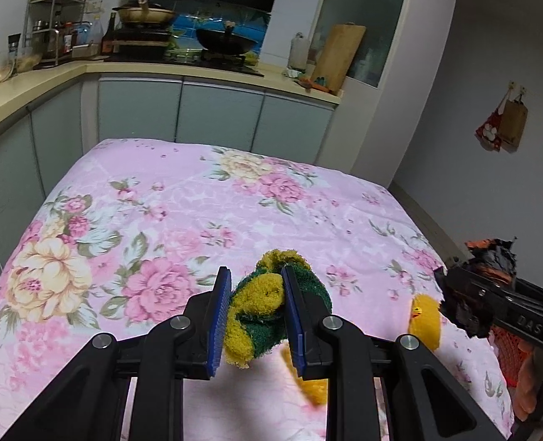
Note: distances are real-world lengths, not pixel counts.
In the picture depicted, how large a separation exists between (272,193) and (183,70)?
80.3 centimetres

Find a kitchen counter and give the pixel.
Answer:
(4, 102)

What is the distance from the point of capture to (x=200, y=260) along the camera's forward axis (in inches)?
10.64

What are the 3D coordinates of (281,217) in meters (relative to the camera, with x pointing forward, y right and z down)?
(0.375, 0.014, -0.004)

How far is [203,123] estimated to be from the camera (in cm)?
104.2

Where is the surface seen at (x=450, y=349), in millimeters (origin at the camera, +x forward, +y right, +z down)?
(249, 244, 173)

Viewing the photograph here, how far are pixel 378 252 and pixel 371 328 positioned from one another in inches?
5.78

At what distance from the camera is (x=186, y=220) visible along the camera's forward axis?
31.1 cm

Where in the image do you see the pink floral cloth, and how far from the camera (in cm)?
(169, 207), 31.9 cm

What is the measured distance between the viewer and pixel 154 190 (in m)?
0.330

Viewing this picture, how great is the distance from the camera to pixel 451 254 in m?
1.830

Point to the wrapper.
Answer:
(490, 256)

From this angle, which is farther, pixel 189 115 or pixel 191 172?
pixel 189 115

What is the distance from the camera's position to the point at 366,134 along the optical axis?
1021mm

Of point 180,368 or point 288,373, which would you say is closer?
point 180,368

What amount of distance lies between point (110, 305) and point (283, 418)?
0.594ft

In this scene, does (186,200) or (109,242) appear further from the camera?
(186,200)

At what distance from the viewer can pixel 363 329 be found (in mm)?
257

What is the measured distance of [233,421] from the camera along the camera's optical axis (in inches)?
5.96

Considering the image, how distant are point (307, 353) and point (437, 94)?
2.658 meters
